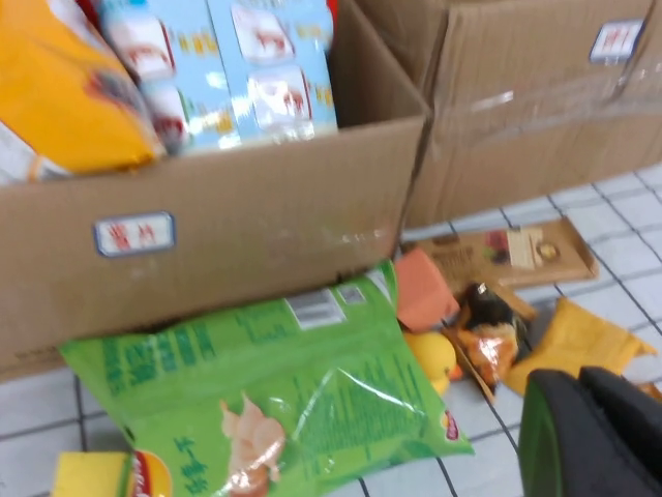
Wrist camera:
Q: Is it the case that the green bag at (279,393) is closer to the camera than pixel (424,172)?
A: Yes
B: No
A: A
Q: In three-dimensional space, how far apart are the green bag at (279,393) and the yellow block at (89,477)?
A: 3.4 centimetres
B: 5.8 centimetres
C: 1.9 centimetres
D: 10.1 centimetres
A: D
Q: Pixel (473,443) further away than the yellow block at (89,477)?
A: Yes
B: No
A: A
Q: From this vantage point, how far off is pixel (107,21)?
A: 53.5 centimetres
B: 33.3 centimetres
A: B
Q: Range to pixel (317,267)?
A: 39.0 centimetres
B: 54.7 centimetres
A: A
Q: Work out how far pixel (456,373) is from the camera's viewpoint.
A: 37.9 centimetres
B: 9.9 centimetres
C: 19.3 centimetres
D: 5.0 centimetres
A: A
